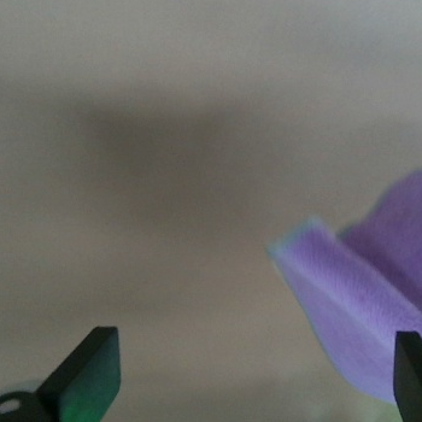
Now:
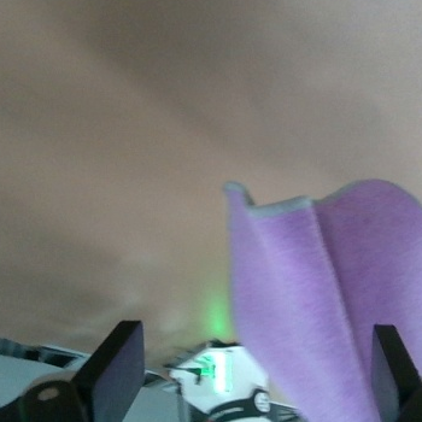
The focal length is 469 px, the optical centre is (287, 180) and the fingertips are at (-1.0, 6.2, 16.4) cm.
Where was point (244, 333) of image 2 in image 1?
[345, 365]
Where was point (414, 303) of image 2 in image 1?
out of view
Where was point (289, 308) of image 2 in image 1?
[362, 318]
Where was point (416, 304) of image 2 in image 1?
out of view
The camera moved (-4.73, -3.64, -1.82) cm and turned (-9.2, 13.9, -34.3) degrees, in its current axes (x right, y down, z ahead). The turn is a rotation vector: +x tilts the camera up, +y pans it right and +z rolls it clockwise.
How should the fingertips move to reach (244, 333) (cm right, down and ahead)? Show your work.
Same point in image 1: (345, 365)
Lens distortion: small
Corrected for the turn = (345, 365) rotated by (9.2, -13.9, 34.3) degrees = (147, 257)
Shift in x = 147 - 244 = -97 px
Pixels from centre = 147 - 287 = -140 px
Depth = (focal length · move right - pixels from centre · move ahead) / shift = (469 · (-4.73) - (-140) · (-1.82)) / (-97) = (-2218.37 - 254.8) / (-97) = -2473.17 / (-97) = 25.5 cm
Right of the camera = (x - centre x) · depth / focal length = (244 - 287) · 25.5 / 469 = -2.3 cm
Down from the camera = (y - centre y) · depth / focal length = (333 - 180) · 25.5 / 469 = 8.3 cm
From the fingertips = (right, down, depth) - fingertips = (-2.3, 8.3, 25.5) - (-1.0, 6.2, 16.4) = (-1.3, 2.1, 9.1) cm
Between the fingers? no
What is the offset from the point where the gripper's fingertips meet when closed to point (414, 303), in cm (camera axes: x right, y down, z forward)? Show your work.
Same point in image 1: out of view, so can't triangulate
Depth ≈ 23.1 cm
Right of the camera = (x - centre x) · depth / focal length = (414 - 287) · 23.1 / 469 = 6.3 cm
Down from the camera = (y - centre y) · depth / focal length = (303 - 180) · 23.1 / 469 = 6.1 cm
From the fingertips = (right, down, depth) - fingertips = (6.3, 6.1, 23.1) - (-1.0, 6.2, 16.4) = (7.3, -0.1, 6.7) cm
Between the fingers? no
